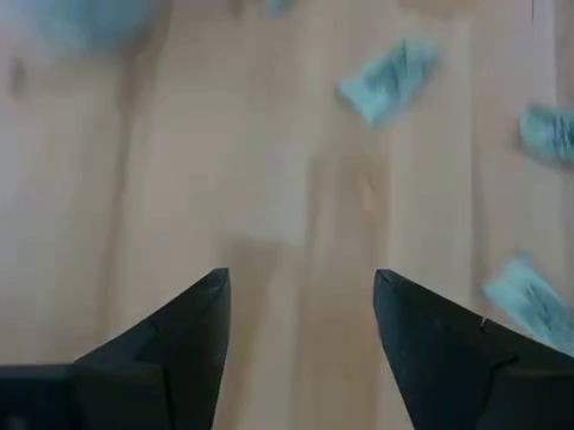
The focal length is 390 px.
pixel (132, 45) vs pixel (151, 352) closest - pixel (151, 352)
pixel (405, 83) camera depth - 211 millimetres
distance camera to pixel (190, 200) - 203 millimetres
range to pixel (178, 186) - 204 millimetres
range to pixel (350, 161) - 208 millimetres
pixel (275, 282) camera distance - 196 millimetres
